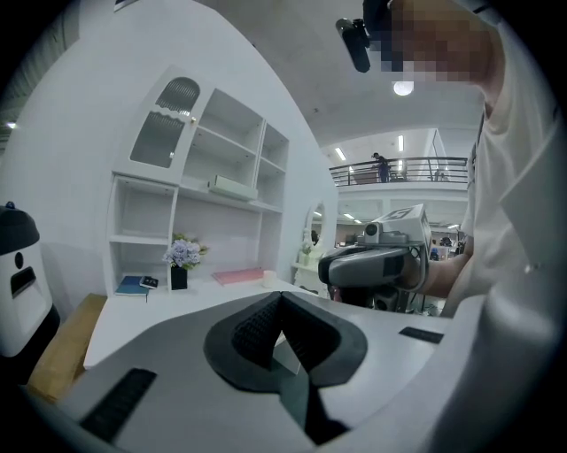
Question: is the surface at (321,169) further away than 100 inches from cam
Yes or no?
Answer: No

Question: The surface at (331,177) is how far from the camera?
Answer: 232.9 centimetres

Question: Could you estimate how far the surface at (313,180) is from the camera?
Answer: 177.9 centimetres

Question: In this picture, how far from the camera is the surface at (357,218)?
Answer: 437.3 centimetres

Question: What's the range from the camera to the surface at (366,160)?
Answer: 421.1 centimetres

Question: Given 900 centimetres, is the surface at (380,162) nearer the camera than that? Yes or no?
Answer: Yes

